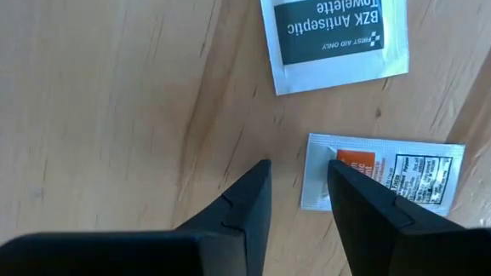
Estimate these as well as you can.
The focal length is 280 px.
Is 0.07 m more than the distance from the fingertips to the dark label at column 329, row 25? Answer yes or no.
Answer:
yes
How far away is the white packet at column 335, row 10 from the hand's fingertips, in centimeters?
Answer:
5.9 cm
